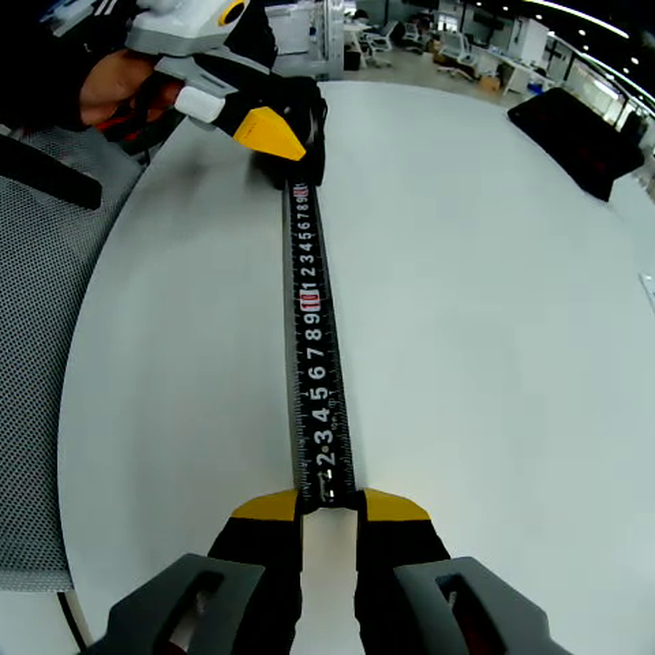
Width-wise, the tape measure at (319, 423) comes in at 0.022 m.
